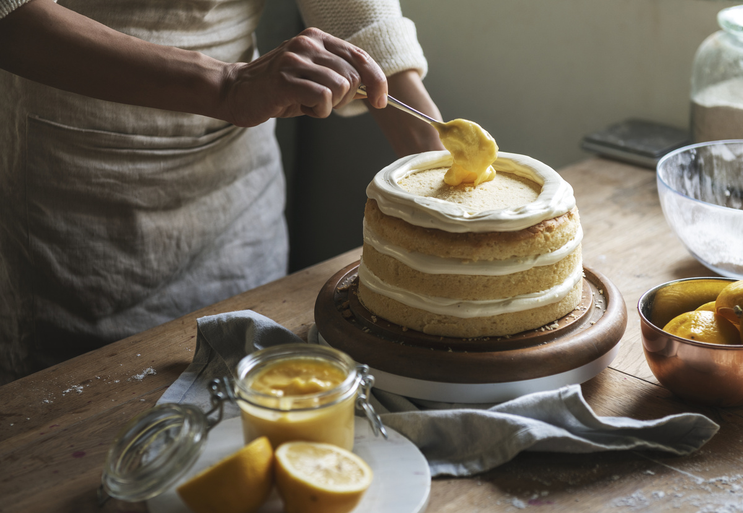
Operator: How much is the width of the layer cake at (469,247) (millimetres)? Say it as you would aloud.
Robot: one hundred sixty-seven millimetres
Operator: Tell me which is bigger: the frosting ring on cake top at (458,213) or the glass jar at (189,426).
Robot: the glass jar
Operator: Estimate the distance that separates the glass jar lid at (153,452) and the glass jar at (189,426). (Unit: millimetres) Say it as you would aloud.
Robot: forty-six millimetres
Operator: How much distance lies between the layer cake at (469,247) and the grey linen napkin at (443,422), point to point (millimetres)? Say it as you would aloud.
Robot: one hundred thirty-two millimetres
